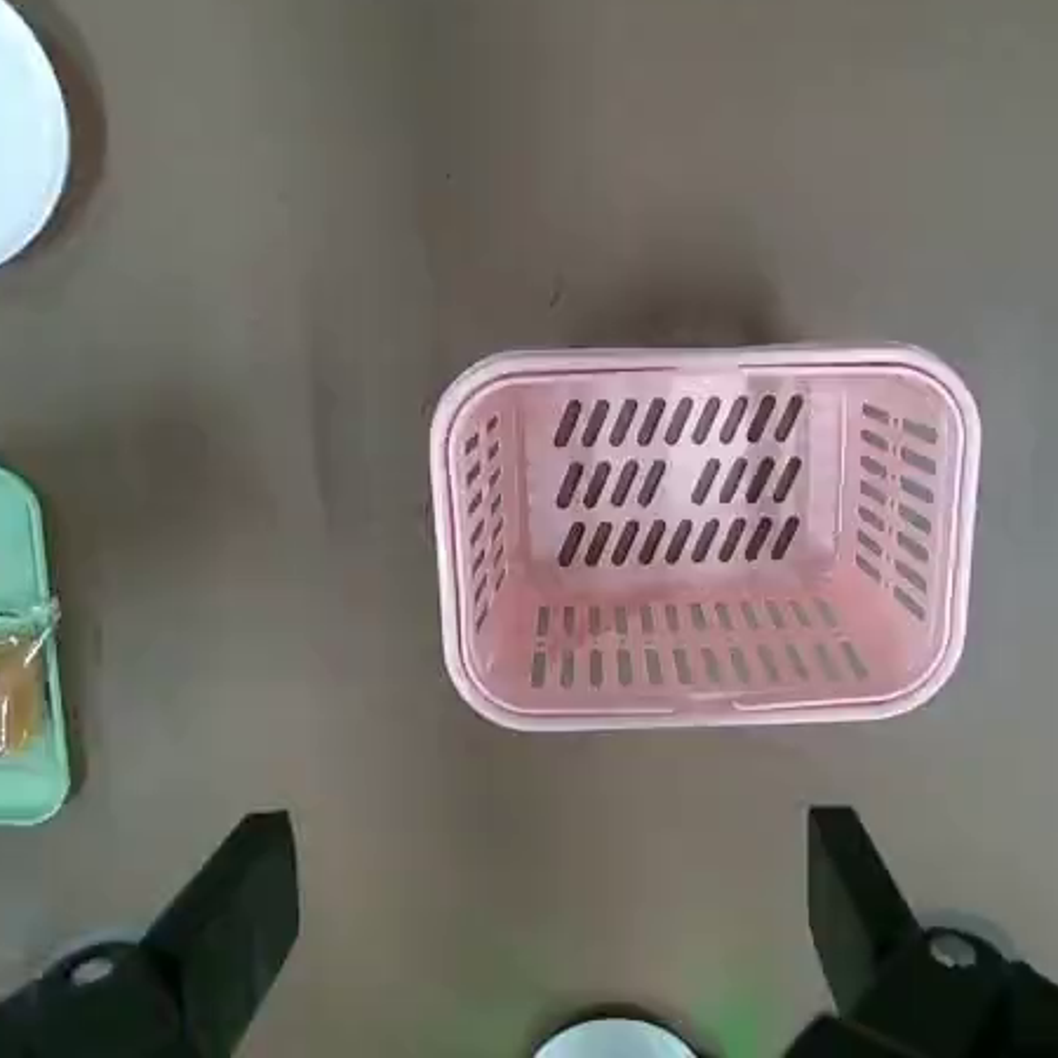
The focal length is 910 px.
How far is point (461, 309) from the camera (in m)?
0.582
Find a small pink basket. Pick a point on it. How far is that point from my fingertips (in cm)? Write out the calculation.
Where the fingertips would meet: at (559, 817), depth ≈ 15.6 cm
Small pink basket: at (692, 539), depth ≈ 62.1 cm
Ahead = object depth - fingertip depth = 62.1 - 15.6 = 46.5 cm
Right of the fingertips ≈ 6.5 cm
Down from the fingertips ≈ -2.6 cm
Distance = √(ahead² + right² + down²) = √(46.5² + 6.5² + (-2.6)²) = 47.0 cm
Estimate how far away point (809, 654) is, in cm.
53.7
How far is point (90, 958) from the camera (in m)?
0.098
